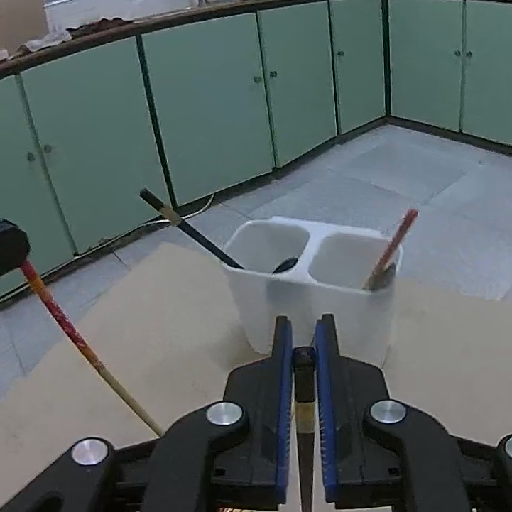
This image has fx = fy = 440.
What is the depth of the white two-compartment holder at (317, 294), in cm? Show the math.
True span ≈ 14.1 cm
Edge pixels: (227, 280), (394, 299)
Span in the image = √((394 − 227)² + (299 − 280)²) = 168 px
Distance from the camera = focal length × true span ÷ span in the image = 440 × 14.1 ÷ 168 = 36.9 cm
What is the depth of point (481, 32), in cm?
178.9
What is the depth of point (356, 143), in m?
2.22
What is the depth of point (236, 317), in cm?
47.3
